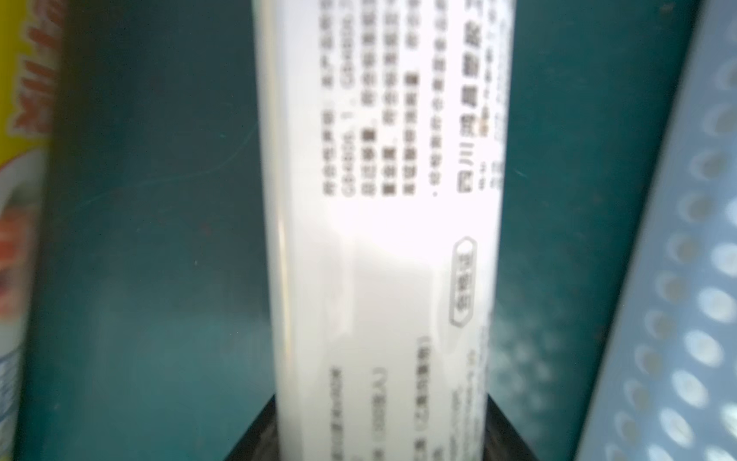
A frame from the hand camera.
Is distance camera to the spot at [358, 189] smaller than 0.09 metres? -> Yes.
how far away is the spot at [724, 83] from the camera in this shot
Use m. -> That's 0.098 metres.
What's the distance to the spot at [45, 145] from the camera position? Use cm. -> Depth: 10.3 centimetres.
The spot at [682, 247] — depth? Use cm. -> Depth: 10.5 centimetres.
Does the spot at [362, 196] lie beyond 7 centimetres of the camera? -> No.
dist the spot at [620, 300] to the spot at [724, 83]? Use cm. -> Around 8.6 centimetres, point to point.
